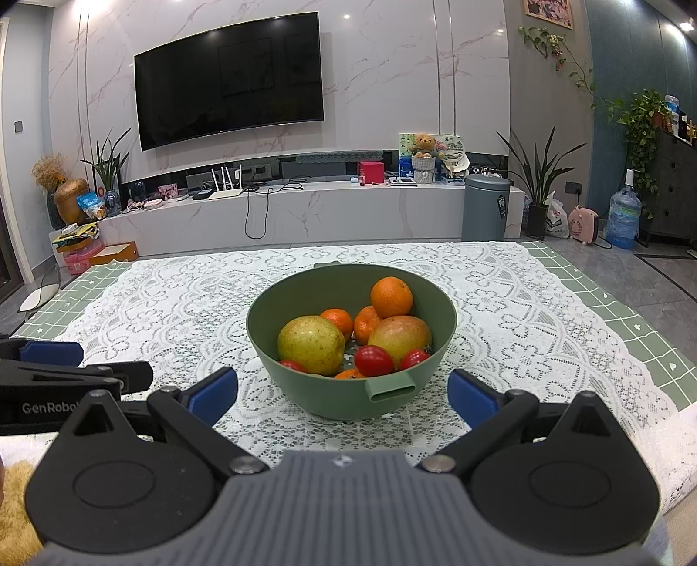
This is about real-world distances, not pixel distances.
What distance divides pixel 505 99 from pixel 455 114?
15.43 inches

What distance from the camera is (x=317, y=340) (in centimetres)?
31.0

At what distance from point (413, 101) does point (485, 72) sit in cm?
55.1

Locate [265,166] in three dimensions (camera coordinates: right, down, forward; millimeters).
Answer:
(-494, -806, 1927)

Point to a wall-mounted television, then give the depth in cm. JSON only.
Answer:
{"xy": [229, 81], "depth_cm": 155.9}

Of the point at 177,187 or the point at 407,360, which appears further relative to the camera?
the point at 177,187

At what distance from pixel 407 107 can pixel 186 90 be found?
1375 millimetres

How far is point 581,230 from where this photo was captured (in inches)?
69.83

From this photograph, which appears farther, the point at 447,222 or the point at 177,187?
the point at 177,187

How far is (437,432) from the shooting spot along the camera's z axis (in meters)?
0.269

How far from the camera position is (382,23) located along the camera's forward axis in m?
1.459

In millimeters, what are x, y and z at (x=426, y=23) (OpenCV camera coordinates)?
(505, -1655, 1445)

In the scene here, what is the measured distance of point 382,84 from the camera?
5.456ft

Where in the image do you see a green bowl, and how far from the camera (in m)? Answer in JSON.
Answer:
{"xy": [270, 344], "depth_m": 0.330}

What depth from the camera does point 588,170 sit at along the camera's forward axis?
1.844 meters

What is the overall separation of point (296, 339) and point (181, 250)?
1893 millimetres

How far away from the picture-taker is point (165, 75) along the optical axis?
1.491 meters

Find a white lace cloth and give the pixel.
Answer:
(523, 314)

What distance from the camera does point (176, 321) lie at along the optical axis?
1.478 ft

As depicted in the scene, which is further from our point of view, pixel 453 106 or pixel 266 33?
pixel 453 106
